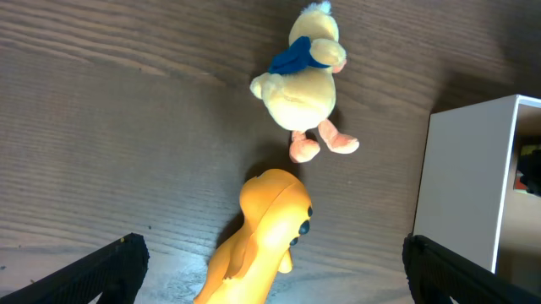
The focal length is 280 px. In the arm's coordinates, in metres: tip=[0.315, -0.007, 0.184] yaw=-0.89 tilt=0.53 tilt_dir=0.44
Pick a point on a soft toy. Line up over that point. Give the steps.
Soft toy: pixel (296, 91)
Going straight down, the gripper lands at: (248, 200)
Offset right in the picture ≈ 0.039 m
Offset up in the picture ≈ 0.094 m
Picture right, in the arm's axes = (cos(yaw), sin(yaw)) = (cos(-0.89), sin(-0.89)) = (0.629, -0.777)
Picture up, in the arm's axes = (-sin(yaw), cos(yaw)) = (0.777, 0.629)
Move = offset right × picture right + offset up × picture up = 0.039 × (0.629, -0.777) + 0.094 × (0.777, 0.629) = (0.098, 0.029) m
Goal = tip + move = (0.315, -0.007) + (0.098, 0.029) = (0.413, 0.022) m
Distance to move = √(0.098² + 0.029²) = 0.102 m
Already lined up (within 0.02 m)? 0.102 ≥ 0.02, so no
